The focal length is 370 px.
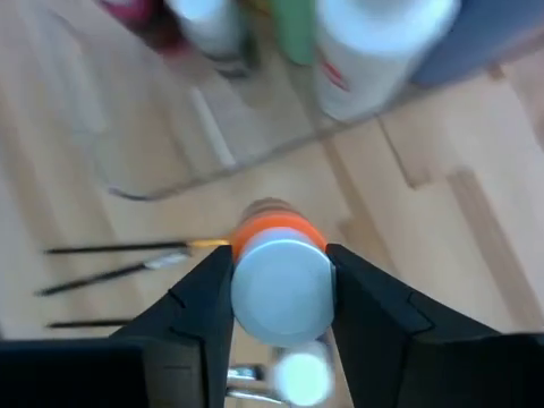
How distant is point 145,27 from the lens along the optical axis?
228 mm

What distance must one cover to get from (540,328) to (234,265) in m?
0.265

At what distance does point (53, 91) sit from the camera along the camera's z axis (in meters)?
0.295

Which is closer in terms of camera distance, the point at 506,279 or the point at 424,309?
the point at 424,309

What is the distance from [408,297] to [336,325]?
2.6 cm

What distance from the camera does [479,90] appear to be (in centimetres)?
25.8

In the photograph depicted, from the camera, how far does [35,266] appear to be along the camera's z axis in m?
0.303

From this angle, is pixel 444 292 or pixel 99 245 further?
pixel 99 245

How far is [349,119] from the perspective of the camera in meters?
0.256

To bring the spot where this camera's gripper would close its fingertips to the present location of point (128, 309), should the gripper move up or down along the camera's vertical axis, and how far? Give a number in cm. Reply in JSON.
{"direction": "down", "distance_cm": 6.9}

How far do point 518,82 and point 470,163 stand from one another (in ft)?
0.203

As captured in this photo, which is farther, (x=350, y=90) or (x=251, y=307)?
(x=350, y=90)

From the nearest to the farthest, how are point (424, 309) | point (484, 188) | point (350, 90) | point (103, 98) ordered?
1. point (424, 309)
2. point (350, 90)
3. point (484, 188)
4. point (103, 98)

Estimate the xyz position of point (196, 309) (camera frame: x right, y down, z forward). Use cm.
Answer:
(-1.4, 1.9, 6.6)

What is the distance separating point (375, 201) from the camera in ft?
0.884

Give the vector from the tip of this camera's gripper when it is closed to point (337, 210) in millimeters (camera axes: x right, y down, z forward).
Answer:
(43, -13, 163)

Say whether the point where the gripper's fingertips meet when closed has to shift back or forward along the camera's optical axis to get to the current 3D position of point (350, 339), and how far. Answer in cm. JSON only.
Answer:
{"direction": "back", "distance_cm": 2.3}

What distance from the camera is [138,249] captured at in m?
0.291

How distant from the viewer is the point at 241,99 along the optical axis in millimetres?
277

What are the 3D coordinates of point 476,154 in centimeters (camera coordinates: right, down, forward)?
(14.1, -3.4, 26.0)

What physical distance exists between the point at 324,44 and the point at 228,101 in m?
0.140

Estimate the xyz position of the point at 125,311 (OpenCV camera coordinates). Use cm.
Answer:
(-12.0, 8.8, 29.5)

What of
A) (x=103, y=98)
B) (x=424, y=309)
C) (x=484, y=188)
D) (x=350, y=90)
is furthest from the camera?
(x=103, y=98)

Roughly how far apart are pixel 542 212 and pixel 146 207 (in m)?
0.285

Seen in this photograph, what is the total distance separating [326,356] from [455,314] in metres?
0.137

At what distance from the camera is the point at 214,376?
0.072m

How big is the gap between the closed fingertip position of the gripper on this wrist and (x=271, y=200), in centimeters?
16.7
